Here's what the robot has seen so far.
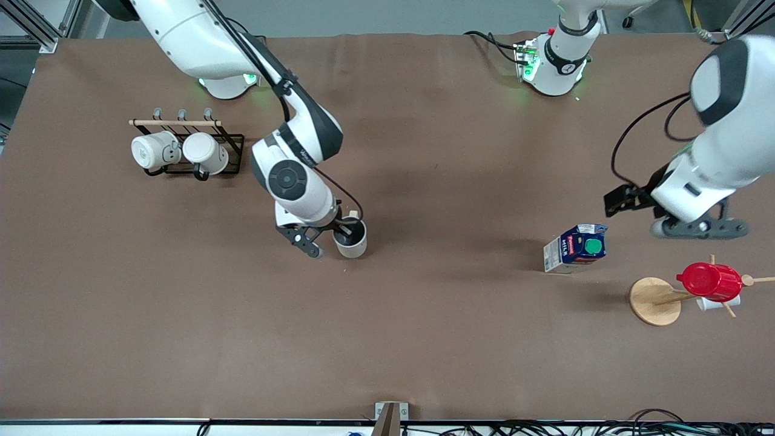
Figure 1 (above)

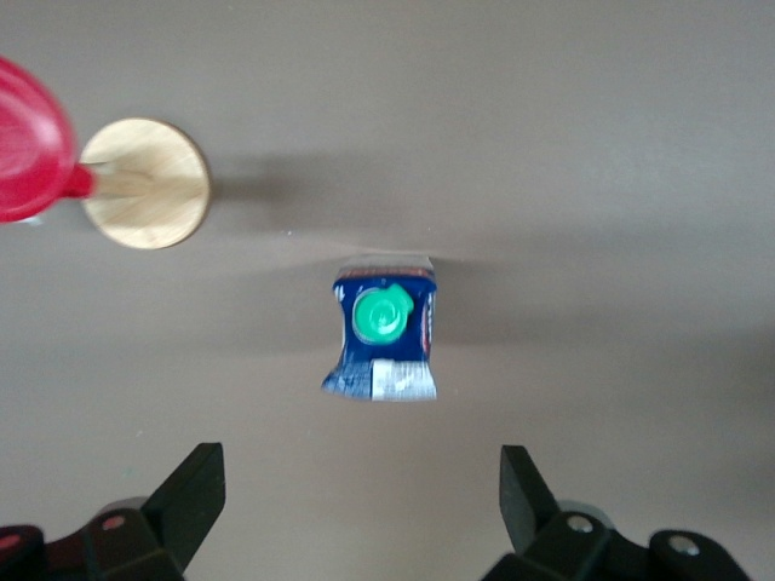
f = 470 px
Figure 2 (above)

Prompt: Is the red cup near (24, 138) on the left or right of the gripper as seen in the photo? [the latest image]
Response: Left

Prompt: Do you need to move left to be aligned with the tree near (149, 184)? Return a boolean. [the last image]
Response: True

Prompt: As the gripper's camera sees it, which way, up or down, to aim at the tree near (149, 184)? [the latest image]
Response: Up

